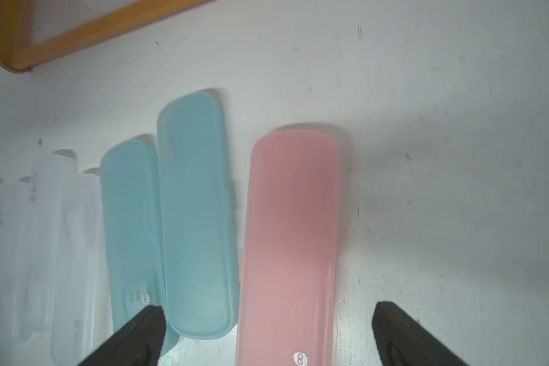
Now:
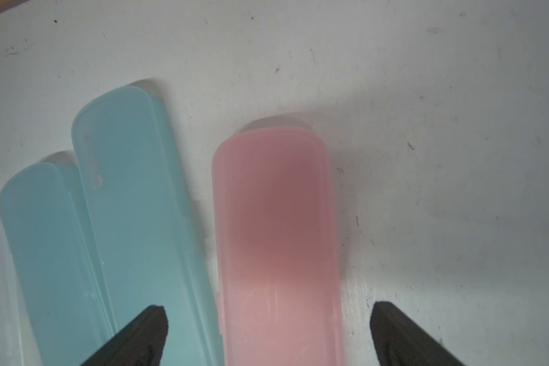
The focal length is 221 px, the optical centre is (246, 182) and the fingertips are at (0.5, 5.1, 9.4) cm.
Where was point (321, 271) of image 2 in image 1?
[322, 247]
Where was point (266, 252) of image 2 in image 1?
[282, 224]
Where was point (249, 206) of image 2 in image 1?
[274, 187]
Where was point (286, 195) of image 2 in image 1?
[303, 182]
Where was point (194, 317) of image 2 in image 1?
[222, 266]
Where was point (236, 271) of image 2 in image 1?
[258, 236]
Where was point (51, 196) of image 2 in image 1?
[136, 164]
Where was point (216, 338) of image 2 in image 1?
[236, 284]
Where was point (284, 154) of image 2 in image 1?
[306, 151]
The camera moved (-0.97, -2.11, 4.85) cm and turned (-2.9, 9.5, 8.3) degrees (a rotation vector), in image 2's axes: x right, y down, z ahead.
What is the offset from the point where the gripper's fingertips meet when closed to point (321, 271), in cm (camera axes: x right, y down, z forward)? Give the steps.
Same point in image 1: (322, 247)
Lens distortion: small
Corrected for the turn = (322, 247) rotated by (2.9, -9.5, -8.3) degrees = (290, 224)
Disparity in y = 224 - 271 = -47 px
Pixels from centre = 224 - 182 = 42 px
Depth = (focal length * move down - pixels from centre * move ahead) / disparity = (221 * (-2.11) - 42 * 4.85) / (-47) = (-466.31 - 203.7) / (-47) = -670.01 / (-47) = 14.3 cm
Right of the camera ≈ 4.8 cm
Down from the camera ≈ 5.4 cm
From the fingertips = (right, down, depth) - fingertips = (4.8, 5.4, 14.3) - (0.5, 5.1, 9.4) = (4.3, 0.3, 4.9) cm
Is that point where the fingertips would close? no
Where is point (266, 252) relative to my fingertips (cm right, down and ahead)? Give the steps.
Same point in image 1: (282, 224)
Lens distortion: small
Corrected for the turn = (282, 224) rotated by (2.9, -9.5, -8.3) degrees = (250, 209)
Disparity in y = 209 - 252 = -43 px
Pixels from centre = 209 - 182 = 27 px
Depth = (focal length * move down - pixels from centre * move ahead) / disparity = (221 * (-2.11) - 27 * 4.85) / (-43) = (-466.31 - 130.95) / (-43) = -597.26 / (-43) = 13.9 cm
Right of the camera ≈ 1.3 cm
Down from the camera ≈ 4.1 cm
From the fingertips = (right, down, depth) - fingertips = (1.3, 4.1, 13.9) - (0.5, 5.1, 9.4) = (0.8, -1.0, 4.5) cm
Is that point where the fingertips would close? no
